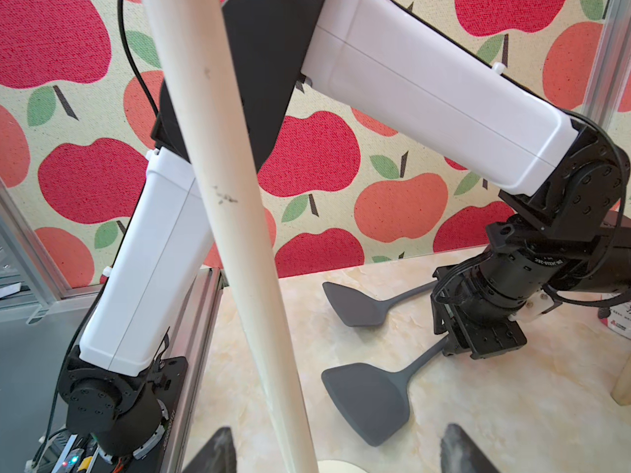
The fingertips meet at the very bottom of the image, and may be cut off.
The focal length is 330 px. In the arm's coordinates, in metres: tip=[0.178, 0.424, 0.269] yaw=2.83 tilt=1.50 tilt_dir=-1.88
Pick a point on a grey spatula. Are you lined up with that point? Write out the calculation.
Grey spatula: pixel (366, 389)
Spot straight below the gripper: below the image
Error right in the image ≈ 0.023 m
Error up in the image ≈ 0.204 m
Image right, in the arm's axes = (cos(yaw), sin(yaw)) = (cos(2.83), sin(2.83)) = (-0.952, 0.307)
Image up, in the arm's axes = (-sin(yaw), cos(yaw)) = (-0.307, -0.952)
Move = error right × image right + error up × image up = 0.023 × (-0.952, 0.307) + 0.204 × (-0.307, -0.952) = (-0.085, -0.187) m
Target = tip + move = (0.178, 0.424) + (-0.085, -0.187) = (0.093, 0.237) m
Length of the move = √((-0.085)² + (-0.187)²) = 0.205 m
Lined up (within 0.02 m)? 0.205 ≥ 0.02, so no
